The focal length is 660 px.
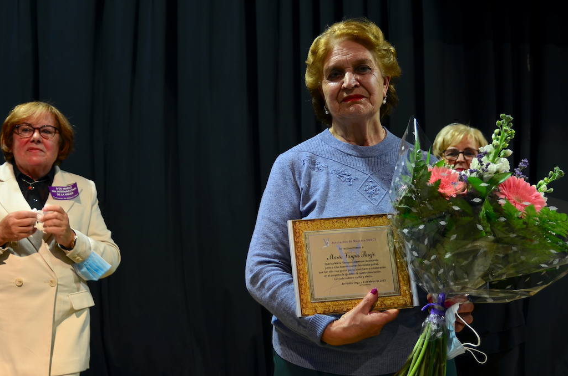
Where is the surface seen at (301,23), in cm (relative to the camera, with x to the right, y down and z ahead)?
(10, -90, 365)

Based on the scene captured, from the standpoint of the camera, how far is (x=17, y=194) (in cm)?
231

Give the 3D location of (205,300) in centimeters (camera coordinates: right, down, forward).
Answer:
(-41, 58, 341)

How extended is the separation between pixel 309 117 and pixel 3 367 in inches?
80.9

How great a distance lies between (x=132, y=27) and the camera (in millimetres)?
3574

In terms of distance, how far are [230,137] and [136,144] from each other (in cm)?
50

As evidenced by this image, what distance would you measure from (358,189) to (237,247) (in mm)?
2014

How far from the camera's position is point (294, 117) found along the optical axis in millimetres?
3614

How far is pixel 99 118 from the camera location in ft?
11.4

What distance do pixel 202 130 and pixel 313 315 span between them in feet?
7.68

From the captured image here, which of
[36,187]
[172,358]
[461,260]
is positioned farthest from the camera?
[172,358]

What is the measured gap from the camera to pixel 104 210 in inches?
135

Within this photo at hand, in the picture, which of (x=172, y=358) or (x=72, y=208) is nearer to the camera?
(x=72, y=208)

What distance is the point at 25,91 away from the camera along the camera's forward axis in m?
3.44

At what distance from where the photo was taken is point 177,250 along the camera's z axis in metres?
3.44

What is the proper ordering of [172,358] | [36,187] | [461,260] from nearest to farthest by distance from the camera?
[461,260] < [36,187] < [172,358]

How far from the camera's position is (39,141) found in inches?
92.9

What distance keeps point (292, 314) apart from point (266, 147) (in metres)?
2.27

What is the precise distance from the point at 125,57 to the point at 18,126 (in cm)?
128

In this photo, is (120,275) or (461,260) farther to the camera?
(120,275)

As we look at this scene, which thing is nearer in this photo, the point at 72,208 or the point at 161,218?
the point at 72,208

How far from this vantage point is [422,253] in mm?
1261

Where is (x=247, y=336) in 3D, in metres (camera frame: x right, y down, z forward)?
(-0.19, 0.76, 3.37)
